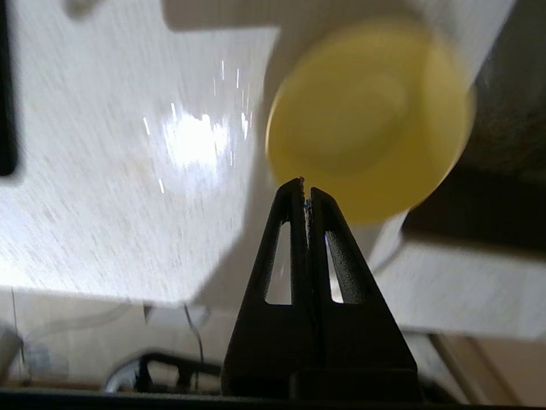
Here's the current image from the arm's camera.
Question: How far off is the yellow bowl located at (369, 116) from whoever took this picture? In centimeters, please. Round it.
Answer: ~25 cm

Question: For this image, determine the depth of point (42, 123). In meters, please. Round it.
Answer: ~0.25 m

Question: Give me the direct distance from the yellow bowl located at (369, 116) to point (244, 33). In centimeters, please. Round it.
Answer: ~10 cm

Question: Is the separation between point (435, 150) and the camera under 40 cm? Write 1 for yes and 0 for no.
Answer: 1

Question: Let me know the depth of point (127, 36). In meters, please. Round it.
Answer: ~0.23 m

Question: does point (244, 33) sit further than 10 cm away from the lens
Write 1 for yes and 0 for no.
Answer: 1

